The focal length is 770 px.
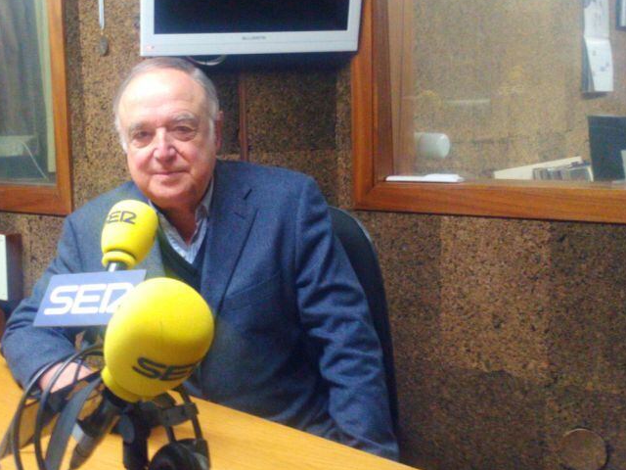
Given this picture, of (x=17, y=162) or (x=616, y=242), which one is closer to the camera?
(x=616, y=242)

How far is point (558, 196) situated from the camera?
1.81 meters

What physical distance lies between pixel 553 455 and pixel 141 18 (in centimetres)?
157

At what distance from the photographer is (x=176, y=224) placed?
1.65m

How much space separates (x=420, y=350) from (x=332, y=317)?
2.13 ft

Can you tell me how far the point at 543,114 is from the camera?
2.75 meters

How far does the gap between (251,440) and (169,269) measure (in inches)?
20.7

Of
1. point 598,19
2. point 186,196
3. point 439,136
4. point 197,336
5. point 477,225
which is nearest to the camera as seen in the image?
point 197,336

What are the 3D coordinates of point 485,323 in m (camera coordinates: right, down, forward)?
(0.43, 0.22, 1.95)

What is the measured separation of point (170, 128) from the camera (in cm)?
155

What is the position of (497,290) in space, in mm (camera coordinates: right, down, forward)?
(455, 137, 1922)

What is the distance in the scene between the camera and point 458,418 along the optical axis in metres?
2.02

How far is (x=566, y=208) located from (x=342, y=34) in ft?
2.41

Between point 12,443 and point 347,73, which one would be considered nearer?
point 12,443

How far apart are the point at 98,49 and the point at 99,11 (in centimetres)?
12

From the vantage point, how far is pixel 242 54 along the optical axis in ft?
6.96

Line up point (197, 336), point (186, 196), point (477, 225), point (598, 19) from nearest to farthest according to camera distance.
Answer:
point (197, 336) → point (186, 196) → point (477, 225) → point (598, 19)

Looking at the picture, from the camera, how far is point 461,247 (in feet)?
6.44

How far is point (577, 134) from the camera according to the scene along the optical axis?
2.61 metres

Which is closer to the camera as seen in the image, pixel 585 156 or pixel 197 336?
pixel 197 336

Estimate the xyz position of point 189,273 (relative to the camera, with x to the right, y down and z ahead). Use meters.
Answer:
(-0.25, 0.08, 1.56)

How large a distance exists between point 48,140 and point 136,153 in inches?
54.0

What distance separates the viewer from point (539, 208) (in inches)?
72.5
